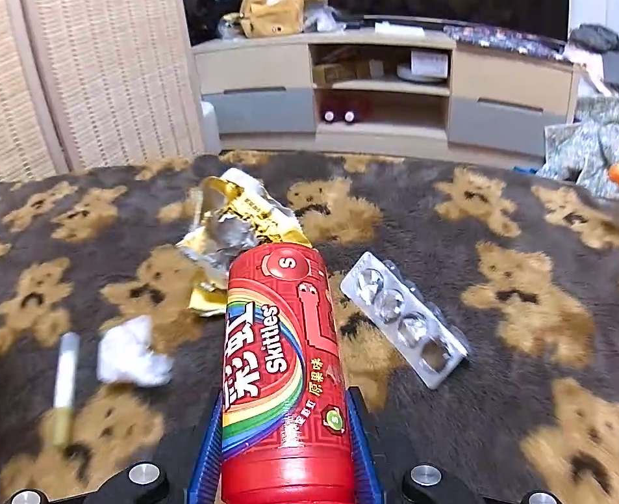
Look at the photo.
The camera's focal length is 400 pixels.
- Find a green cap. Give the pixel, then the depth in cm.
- Not in this picture.
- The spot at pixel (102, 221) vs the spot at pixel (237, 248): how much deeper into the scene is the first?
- About 13.5 cm.
